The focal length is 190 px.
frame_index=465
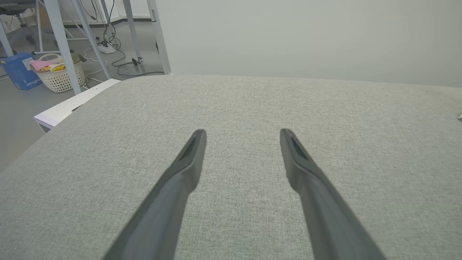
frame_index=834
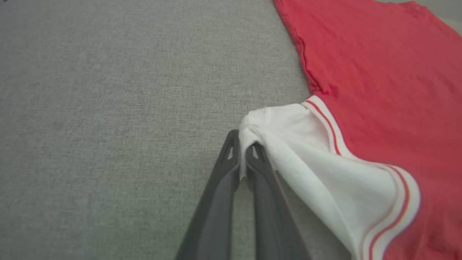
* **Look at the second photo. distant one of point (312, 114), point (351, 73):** Point (351, 73).
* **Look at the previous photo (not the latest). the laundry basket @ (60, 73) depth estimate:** 1048mm.
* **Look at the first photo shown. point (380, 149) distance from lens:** 220mm.
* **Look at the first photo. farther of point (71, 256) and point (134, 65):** Point (134, 65).
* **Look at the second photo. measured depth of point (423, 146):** 152mm.
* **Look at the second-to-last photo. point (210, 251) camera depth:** 155mm.
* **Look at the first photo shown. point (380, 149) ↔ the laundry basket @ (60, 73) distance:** 1471mm.
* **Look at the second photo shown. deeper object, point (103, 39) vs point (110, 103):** Point (103, 39).
